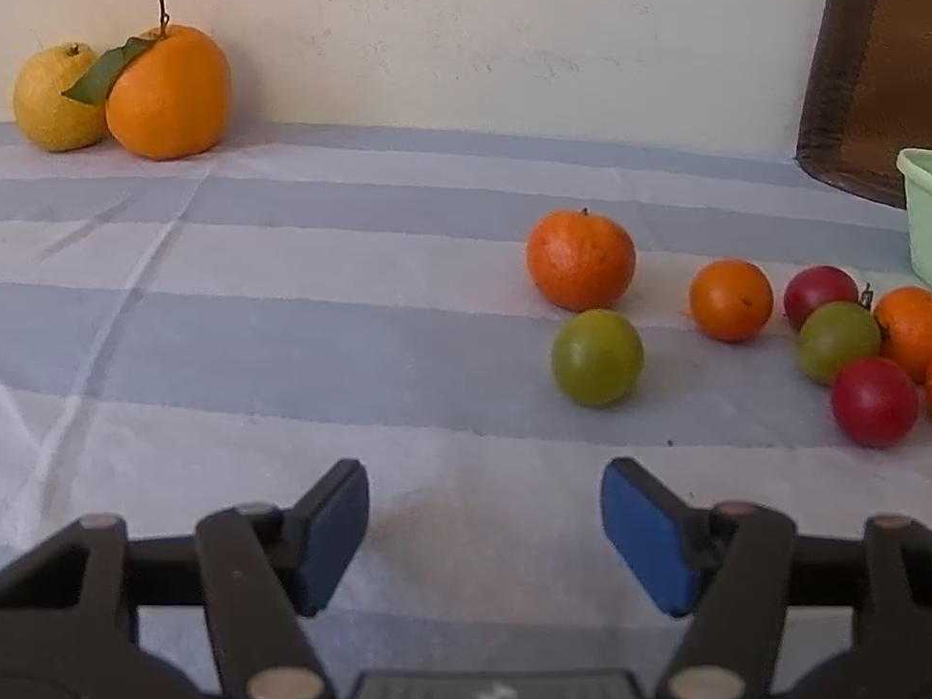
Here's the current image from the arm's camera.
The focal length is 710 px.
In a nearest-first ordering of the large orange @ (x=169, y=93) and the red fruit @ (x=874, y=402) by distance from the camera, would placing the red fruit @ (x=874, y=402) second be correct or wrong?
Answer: wrong
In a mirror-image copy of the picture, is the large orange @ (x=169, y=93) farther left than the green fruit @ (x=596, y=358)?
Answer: no
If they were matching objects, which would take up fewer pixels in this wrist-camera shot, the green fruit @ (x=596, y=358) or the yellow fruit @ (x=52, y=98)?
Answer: the yellow fruit
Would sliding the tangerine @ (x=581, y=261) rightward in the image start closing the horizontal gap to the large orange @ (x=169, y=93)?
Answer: no
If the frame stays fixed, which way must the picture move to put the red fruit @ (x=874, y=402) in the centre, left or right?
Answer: left
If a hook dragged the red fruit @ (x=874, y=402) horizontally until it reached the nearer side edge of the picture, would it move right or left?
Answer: right
